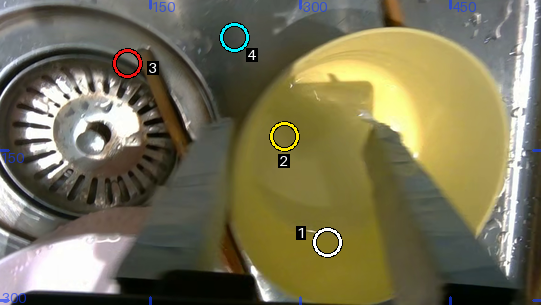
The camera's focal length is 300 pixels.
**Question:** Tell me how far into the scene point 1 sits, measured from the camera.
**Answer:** Point 1 lies at roughly 15.8 cm from the camera.

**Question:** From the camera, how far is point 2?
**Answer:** Point 2 has a depth from the camera of 14.7 cm.

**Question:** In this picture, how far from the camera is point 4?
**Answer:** Along the camera's viewing axis, point 4 is 12.8 cm out.

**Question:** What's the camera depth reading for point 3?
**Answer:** The z-distance from the camera to point 3 is 12.4 cm.

